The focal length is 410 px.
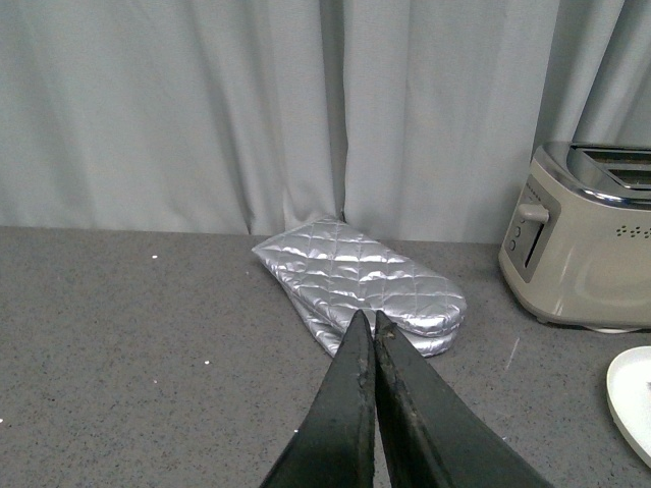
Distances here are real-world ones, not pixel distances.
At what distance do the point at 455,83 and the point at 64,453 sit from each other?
1.951 ft

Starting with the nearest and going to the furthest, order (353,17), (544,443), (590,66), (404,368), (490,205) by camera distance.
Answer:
(404,368) < (544,443) < (353,17) < (590,66) < (490,205)

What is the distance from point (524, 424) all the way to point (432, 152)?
0.372 metres

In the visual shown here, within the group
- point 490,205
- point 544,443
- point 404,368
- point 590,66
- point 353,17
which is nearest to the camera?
point 404,368

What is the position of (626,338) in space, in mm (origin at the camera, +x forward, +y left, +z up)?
(498, -372, -117)

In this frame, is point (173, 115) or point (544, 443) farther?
point (173, 115)

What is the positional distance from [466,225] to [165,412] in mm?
503

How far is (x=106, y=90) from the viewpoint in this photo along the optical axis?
1.790 feet

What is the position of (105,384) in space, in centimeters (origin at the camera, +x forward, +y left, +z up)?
(41.5, 22.8, -14.6)

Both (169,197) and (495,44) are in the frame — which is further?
(169,197)

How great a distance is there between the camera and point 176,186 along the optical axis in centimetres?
62.5

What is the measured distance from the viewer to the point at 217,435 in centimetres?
37.1

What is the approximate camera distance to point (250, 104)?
0.565 metres

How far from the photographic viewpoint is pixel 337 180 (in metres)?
0.620

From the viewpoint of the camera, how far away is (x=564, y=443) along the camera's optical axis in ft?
1.241

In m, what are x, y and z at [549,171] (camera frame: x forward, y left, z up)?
(0.469, -0.259, 0.084)

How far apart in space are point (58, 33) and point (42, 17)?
0.85 inches

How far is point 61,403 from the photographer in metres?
0.394

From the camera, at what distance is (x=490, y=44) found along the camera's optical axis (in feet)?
1.640

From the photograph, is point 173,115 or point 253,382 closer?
point 253,382

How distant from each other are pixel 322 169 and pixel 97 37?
0.333 metres

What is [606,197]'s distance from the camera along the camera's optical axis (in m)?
0.405

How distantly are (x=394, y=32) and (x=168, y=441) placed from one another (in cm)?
49.7
